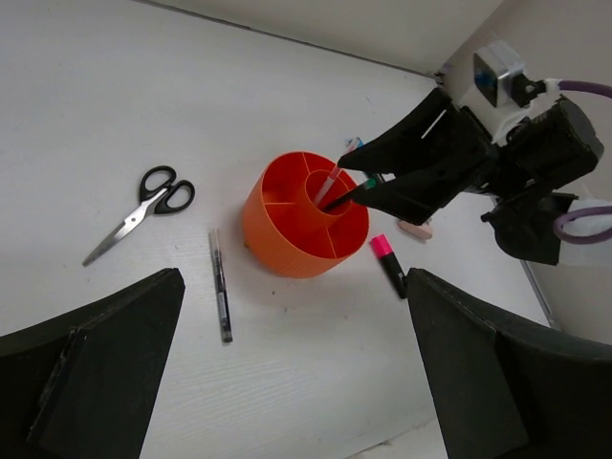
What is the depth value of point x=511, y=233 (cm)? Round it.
39 cm
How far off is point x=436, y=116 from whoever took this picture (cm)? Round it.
36 cm
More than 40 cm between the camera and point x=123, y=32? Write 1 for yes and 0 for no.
1
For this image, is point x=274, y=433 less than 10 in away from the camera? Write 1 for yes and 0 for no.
0
